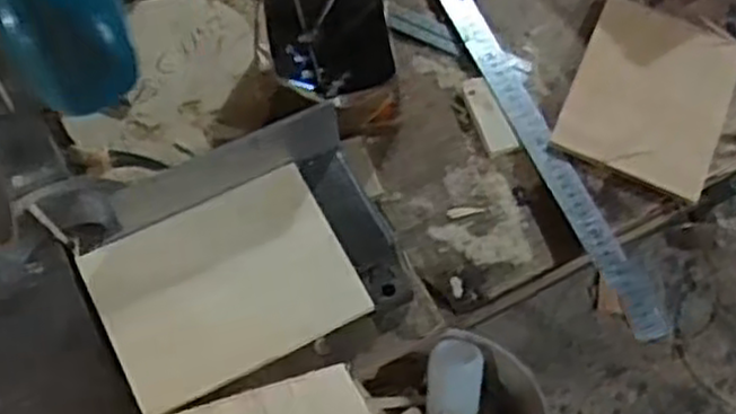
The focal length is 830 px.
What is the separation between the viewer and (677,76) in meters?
0.733

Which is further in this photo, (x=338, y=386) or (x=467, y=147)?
(x=467, y=147)

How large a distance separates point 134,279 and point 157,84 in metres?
0.211

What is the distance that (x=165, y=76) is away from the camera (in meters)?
0.739

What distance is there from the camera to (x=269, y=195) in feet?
2.080

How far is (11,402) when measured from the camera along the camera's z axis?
0.578 m

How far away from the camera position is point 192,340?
1.931 ft

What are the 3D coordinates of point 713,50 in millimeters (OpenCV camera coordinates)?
(312, -141, 747)

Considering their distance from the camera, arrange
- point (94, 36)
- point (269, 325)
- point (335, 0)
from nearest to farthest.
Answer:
point (94, 36) < point (269, 325) < point (335, 0)

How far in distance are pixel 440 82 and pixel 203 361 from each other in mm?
334

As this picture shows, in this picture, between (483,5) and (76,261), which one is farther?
(483,5)

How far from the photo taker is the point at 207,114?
2.384 ft

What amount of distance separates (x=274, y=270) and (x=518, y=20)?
0.351m

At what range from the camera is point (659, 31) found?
29.28 inches

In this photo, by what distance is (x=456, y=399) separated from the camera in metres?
1.099

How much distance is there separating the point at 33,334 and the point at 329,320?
21.3cm

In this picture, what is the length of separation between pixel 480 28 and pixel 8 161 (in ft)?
1.366

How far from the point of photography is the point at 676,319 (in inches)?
55.92

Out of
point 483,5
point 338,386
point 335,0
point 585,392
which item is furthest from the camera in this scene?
point 585,392

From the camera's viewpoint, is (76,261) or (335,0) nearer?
(76,261)

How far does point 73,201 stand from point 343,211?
0.203 m

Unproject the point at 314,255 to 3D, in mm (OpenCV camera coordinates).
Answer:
(-40, 36, 614)

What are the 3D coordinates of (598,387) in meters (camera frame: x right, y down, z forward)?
(0.383, 0.299, 1.356)
